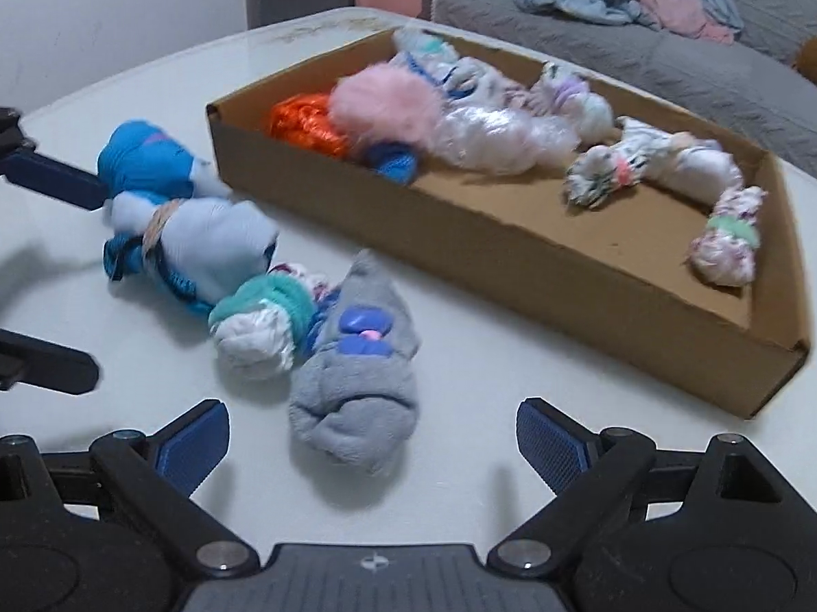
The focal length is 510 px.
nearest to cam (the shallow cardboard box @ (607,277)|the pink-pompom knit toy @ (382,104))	The shallow cardboard box.
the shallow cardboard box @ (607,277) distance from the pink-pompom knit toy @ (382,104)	16.1 centimeters.
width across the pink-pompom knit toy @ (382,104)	6.8 centimeters.
